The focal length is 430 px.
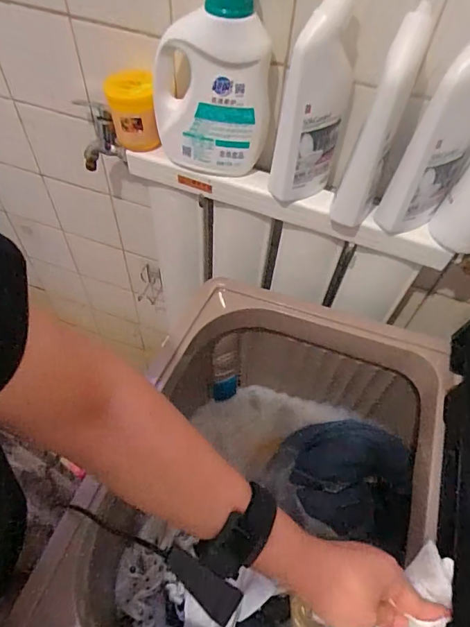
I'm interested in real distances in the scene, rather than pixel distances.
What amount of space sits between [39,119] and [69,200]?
192 millimetres

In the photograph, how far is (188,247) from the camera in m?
0.893

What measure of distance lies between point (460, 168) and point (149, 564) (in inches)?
28.45

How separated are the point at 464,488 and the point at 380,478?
1.017 ft

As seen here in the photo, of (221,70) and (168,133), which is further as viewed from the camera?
(168,133)

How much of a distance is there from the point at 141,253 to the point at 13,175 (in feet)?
1.074

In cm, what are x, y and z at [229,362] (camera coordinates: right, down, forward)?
(-1.0, 8.5, 75.3)

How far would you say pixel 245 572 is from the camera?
664 mm

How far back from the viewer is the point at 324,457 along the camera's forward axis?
79.9cm

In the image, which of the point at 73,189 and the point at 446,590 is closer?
the point at 446,590

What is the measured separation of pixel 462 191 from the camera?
0.521m

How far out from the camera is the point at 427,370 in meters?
0.579

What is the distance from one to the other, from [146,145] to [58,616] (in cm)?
59.7

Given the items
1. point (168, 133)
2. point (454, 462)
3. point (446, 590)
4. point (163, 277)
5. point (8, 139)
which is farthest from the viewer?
point (163, 277)

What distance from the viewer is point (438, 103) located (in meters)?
0.435

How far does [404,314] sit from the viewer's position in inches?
32.05

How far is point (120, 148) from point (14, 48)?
24.7 cm

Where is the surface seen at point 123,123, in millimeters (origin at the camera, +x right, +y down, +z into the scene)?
(-163, -276, 627)

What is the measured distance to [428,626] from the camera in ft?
1.233

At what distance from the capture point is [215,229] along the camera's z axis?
76.9 cm

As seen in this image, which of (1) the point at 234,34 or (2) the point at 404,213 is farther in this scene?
(2) the point at 404,213

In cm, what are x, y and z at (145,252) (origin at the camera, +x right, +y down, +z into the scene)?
(-20.5, -14.1, 99.0)

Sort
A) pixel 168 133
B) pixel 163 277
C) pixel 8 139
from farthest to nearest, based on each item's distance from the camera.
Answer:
pixel 163 277
pixel 8 139
pixel 168 133
